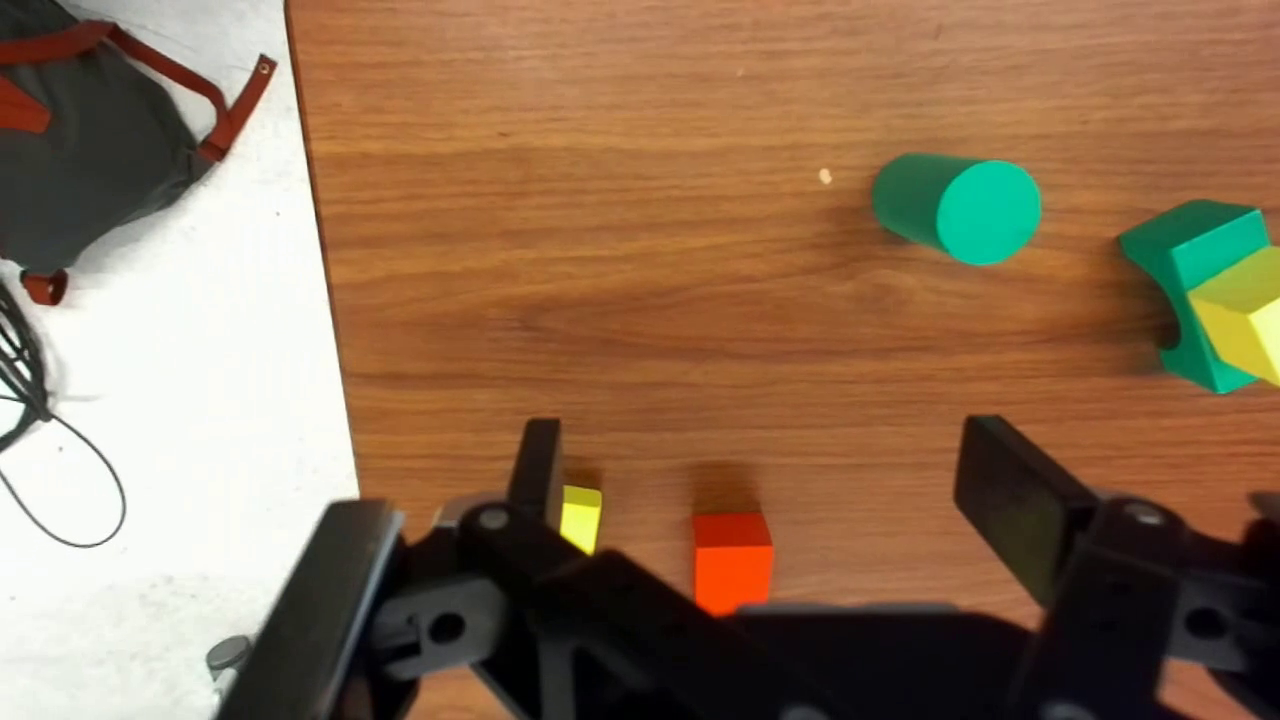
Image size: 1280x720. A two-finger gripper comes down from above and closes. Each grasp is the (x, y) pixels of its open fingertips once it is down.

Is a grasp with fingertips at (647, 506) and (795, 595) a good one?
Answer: Yes

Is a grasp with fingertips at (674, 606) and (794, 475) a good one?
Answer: Yes

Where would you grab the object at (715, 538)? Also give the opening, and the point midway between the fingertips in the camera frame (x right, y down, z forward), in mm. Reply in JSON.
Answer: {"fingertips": [[669, 559], [796, 538]], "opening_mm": 54, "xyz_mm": [39, 79, 308]}

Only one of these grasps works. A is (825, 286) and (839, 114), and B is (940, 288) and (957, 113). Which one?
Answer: B

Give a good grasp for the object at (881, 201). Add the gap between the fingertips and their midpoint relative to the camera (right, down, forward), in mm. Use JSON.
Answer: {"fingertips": [[921, 279], [976, 123]], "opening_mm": 52, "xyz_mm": [102, -52, 241]}

